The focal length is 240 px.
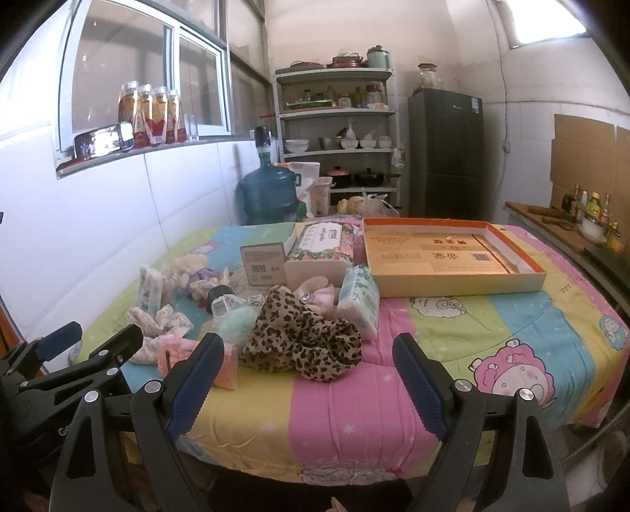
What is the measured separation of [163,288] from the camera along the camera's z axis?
299 millimetres

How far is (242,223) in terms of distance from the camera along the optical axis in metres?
1.112

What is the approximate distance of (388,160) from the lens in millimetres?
2010

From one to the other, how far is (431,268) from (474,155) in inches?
73.39

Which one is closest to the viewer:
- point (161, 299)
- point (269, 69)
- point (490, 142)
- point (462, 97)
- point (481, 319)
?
point (481, 319)

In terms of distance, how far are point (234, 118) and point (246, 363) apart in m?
1.320

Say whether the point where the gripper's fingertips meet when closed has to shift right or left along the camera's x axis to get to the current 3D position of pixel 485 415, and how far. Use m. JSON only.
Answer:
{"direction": "right", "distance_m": 0.055}

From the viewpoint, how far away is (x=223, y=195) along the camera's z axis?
0.905 meters

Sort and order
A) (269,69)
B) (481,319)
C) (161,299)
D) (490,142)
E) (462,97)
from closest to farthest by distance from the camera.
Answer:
(481,319), (161,299), (462,97), (490,142), (269,69)

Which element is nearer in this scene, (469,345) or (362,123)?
(469,345)

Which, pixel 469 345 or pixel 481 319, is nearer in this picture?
pixel 469 345

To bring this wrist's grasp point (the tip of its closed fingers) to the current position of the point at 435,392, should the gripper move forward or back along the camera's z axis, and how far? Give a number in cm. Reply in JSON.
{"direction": "back", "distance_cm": 6.2}

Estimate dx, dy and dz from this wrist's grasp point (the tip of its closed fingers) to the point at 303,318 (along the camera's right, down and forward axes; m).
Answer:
(-0.007, 0.008, 0.087)

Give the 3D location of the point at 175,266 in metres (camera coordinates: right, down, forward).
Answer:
(-0.222, -0.004, 0.359)

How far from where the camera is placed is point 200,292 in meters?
0.310

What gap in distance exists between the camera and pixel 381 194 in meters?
2.030

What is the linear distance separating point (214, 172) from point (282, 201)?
0.349 m

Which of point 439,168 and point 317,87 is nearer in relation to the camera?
point 439,168

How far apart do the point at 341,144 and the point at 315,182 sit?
693mm

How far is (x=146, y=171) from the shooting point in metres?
0.459

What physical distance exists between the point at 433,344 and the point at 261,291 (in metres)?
0.235

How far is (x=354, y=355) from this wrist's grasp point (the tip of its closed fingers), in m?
0.088

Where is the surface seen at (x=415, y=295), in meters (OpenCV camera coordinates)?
(0.136, 0.033, 0.292)

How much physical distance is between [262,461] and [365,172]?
7.254 feet

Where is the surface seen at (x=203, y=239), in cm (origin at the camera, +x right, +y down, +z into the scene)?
(-26.7, -7.4, 56.6)

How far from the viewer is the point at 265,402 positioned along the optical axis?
0.189 meters

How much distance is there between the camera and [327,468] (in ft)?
0.574
